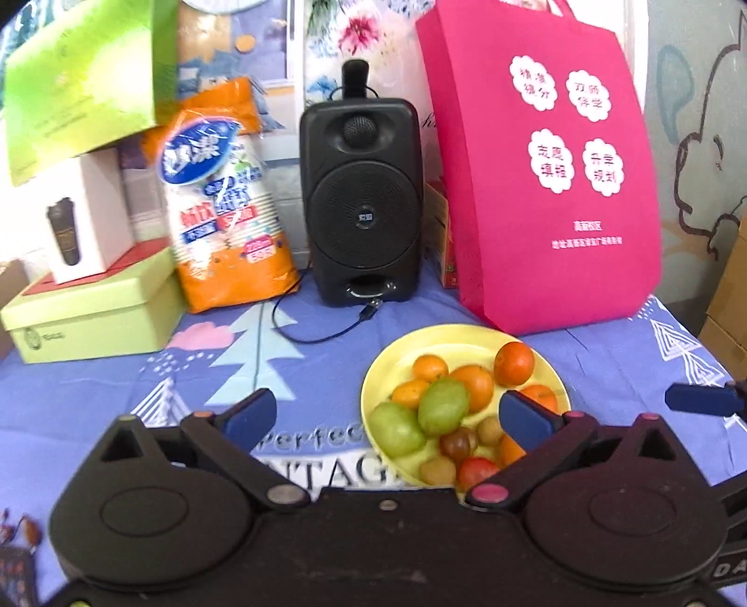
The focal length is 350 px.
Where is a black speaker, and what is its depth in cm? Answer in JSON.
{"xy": [362, 157], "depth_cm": 32.2}
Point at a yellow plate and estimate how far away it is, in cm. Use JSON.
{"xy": [460, 344], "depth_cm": 35.3}
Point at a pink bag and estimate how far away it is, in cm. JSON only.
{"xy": [551, 178], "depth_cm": 32.6}
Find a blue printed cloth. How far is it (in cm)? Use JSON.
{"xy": [616, 370], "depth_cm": 31.8}
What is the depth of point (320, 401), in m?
0.301
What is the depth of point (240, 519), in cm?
4.8
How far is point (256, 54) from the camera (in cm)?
32.8
